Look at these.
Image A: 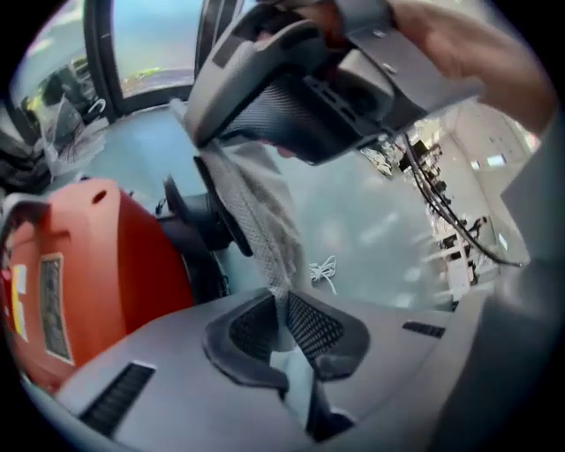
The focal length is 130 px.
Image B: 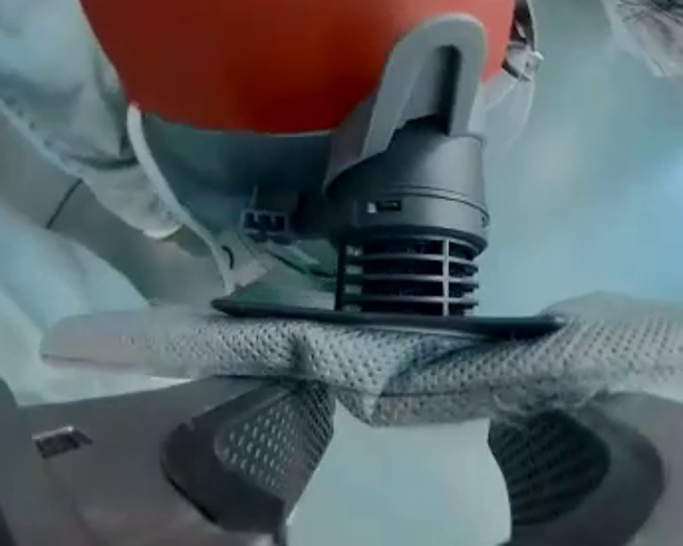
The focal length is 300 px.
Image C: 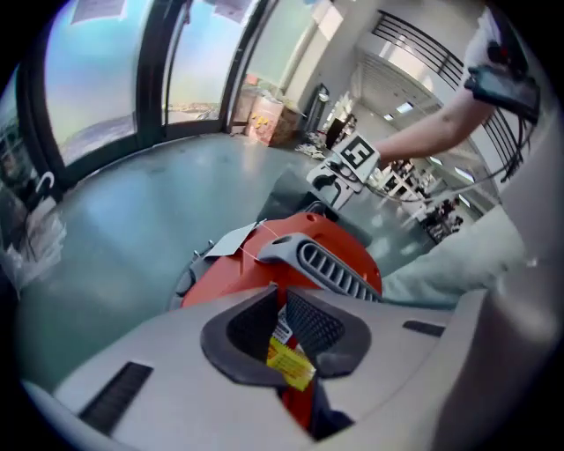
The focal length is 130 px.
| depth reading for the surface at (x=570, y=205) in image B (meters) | 0.485 |
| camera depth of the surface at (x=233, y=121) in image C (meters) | 1.210 |
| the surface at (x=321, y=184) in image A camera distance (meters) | 0.775 |
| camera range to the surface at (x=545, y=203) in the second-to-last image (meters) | 0.494 |
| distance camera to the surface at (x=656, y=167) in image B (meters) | 0.459 |
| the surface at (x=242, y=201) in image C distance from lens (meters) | 0.779 |
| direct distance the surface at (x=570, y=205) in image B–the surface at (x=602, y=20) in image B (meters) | 0.853 |
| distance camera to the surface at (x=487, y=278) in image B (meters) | 0.492 |
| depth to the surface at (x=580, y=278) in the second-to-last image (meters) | 0.461 |
